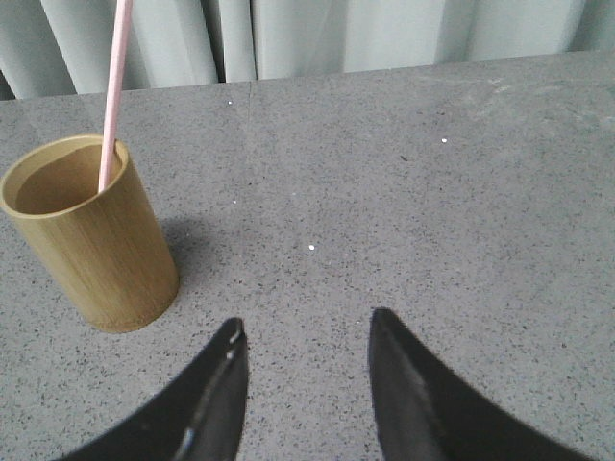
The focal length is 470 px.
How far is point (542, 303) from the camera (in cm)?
36.1
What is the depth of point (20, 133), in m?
0.570
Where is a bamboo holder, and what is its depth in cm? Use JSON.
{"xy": [99, 244], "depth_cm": 29.5}
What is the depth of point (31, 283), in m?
0.405
